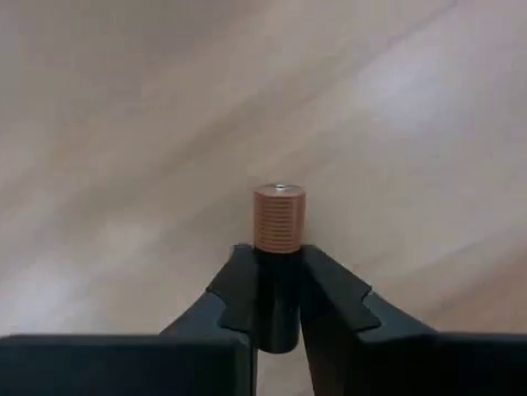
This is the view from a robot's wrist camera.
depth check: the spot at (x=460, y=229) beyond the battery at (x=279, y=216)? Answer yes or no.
Yes
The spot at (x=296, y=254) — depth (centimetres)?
9.9
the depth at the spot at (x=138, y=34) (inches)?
4.1
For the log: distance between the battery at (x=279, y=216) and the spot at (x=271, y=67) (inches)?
1.9
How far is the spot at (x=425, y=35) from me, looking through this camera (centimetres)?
11.3
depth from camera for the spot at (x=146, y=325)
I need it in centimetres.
12.1
